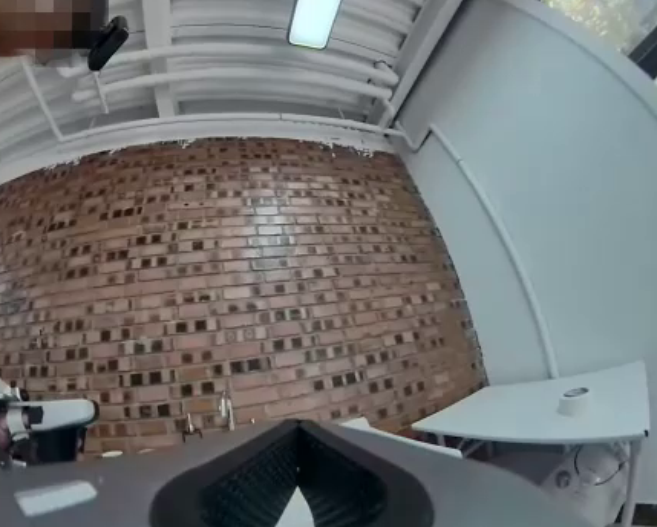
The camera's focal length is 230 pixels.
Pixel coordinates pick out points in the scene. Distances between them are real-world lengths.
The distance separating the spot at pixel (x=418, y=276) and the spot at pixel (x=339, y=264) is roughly 0.5 m.
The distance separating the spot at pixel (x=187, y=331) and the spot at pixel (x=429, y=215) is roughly 1.6 m.
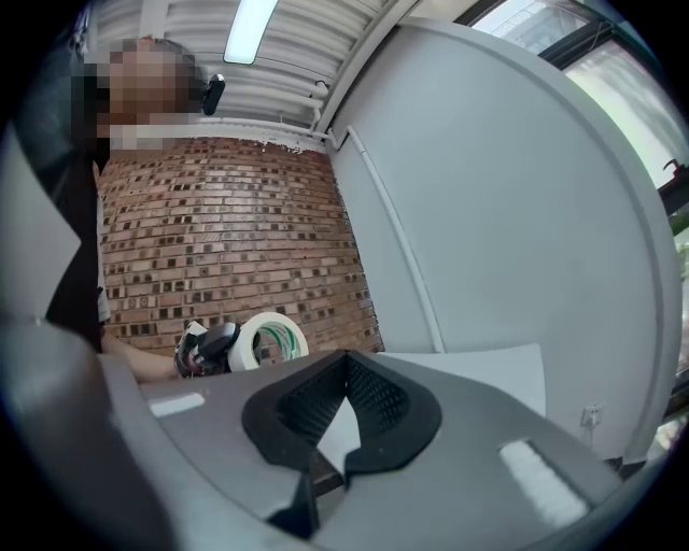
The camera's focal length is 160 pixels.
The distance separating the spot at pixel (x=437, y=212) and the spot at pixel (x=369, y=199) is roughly 0.5 m.
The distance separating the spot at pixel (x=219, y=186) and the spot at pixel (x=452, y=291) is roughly 1.4 m.
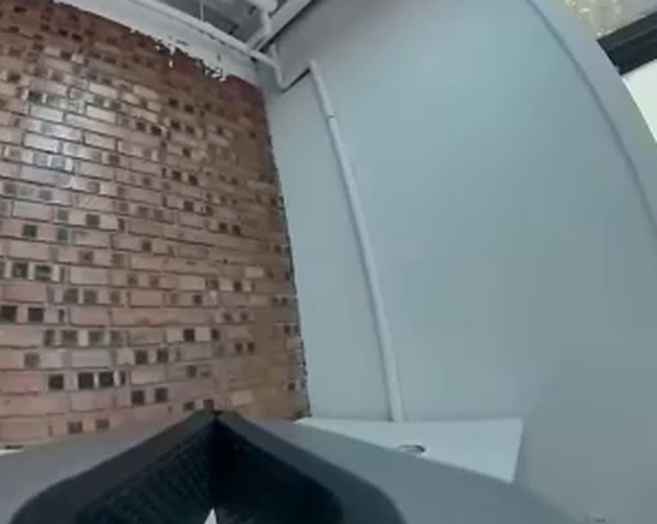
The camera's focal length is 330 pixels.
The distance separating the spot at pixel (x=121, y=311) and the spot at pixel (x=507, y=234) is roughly 1.2 m.
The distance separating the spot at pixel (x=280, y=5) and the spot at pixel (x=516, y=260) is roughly 1.6 m.
